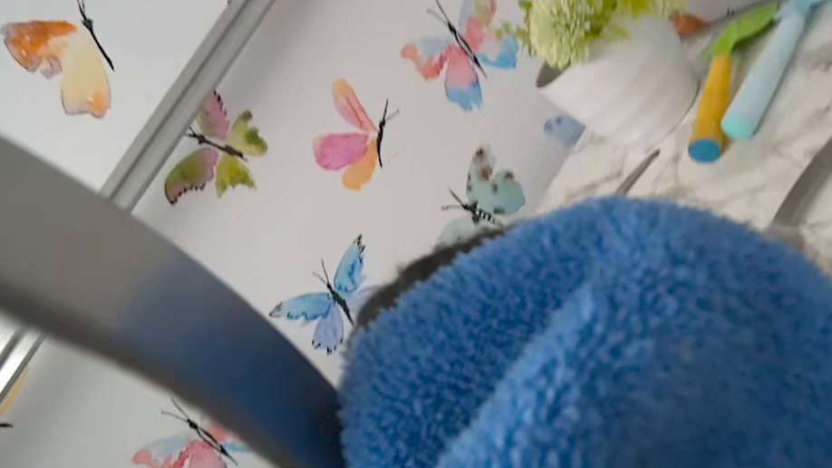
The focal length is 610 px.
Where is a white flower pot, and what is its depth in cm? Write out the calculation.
Pixel: (629, 92)
Endpoints: (578, 119), (686, 55)
Size in pixels = √((686 - 578)² + (119 - 55)²) = 126 px
Real size ≈ 11.0 cm
Depth = focal length · real size / size in pixels = 610 · 11.0 / 126 = 53.3 cm
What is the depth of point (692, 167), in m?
0.513
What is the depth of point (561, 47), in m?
0.501
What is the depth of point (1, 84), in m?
0.631
